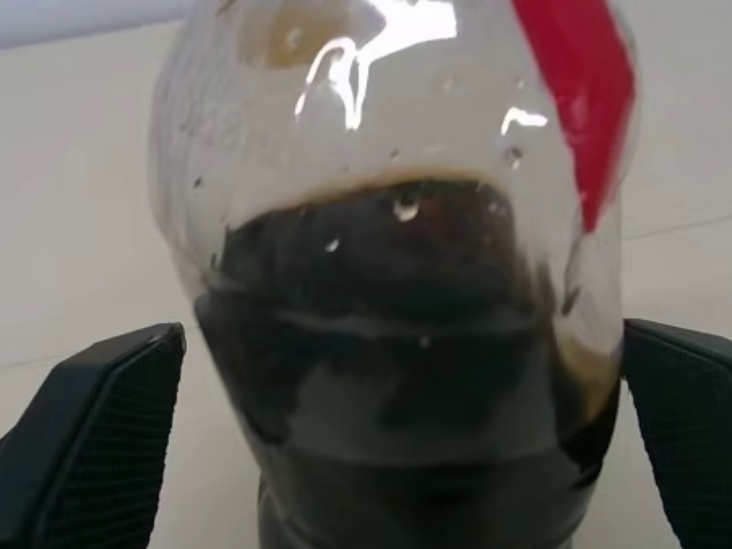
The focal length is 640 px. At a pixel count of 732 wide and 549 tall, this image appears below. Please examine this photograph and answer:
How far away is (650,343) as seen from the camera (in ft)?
0.300

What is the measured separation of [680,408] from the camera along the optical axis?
0.276ft

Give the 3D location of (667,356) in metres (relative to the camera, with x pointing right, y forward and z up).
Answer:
(0.040, 0.087, -0.011)

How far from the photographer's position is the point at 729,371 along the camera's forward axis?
0.248 feet

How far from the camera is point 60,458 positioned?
0.062 meters

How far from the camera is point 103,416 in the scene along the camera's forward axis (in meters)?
0.070

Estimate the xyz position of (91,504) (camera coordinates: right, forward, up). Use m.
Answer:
(-0.028, 0.066, -0.024)

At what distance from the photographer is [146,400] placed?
3.27 inches

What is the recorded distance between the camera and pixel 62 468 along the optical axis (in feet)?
0.203

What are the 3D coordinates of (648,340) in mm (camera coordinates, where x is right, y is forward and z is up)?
(40, 92, -9)

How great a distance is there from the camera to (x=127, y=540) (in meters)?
0.074

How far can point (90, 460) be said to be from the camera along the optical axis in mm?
66
